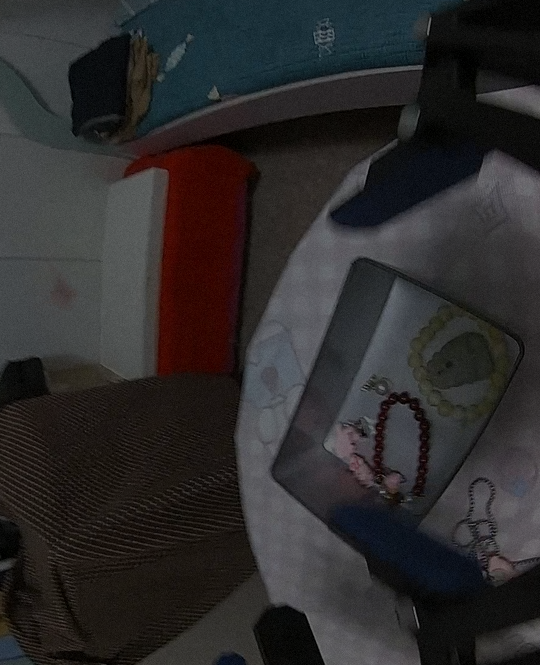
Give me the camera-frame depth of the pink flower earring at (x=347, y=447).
253 mm.
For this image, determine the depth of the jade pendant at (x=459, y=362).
204 mm.
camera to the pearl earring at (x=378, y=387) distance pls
242 mm.
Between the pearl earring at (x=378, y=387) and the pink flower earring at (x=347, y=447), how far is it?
49 mm.
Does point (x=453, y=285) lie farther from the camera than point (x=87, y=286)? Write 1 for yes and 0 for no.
0
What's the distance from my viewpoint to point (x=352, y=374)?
244 mm.
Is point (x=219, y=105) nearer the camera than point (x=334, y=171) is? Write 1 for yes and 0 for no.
1
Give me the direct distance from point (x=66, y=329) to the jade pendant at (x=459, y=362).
1198 mm.
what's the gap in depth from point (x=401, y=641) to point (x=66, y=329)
887 mm.
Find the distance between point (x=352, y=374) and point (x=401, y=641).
239 mm.
